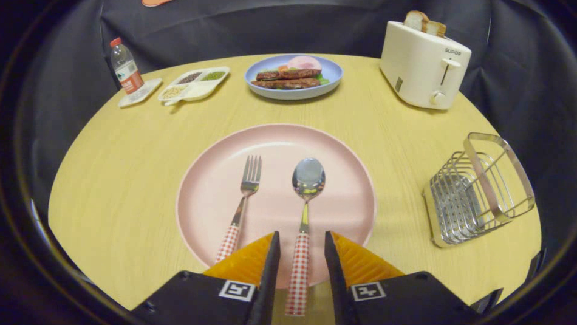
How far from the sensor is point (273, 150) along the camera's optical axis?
0.779ft

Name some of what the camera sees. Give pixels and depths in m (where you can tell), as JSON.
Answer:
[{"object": "divided white dish", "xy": [195, 85], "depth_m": 0.366}, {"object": "white toaster", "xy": [423, 71], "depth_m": 0.235}, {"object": "wire cutlery holder", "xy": [478, 189]}, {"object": "fork", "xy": [242, 208], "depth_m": 0.183}, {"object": "water bottle", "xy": [125, 68]}, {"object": "pink plate", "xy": [335, 169], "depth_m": 0.212}]

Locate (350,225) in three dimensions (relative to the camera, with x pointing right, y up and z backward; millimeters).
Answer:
(55, -67, -166)

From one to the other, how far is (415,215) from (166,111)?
1.525ft

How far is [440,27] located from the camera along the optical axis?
7.65 inches

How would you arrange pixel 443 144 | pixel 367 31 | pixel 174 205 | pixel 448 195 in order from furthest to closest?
pixel 367 31 > pixel 443 144 > pixel 174 205 > pixel 448 195

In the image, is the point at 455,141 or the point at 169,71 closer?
the point at 455,141

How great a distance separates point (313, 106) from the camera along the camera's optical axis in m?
0.319

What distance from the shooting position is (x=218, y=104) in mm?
337

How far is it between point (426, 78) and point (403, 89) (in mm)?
56

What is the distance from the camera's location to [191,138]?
10.79 inches

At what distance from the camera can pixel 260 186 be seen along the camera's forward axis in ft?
0.673

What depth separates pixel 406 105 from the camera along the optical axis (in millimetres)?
316

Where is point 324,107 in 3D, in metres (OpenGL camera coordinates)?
(0.059, 0.107, -0.315)

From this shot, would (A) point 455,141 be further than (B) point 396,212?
Yes

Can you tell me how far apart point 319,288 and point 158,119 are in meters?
0.408

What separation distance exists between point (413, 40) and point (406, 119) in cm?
16.6

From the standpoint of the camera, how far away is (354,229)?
16.1cm
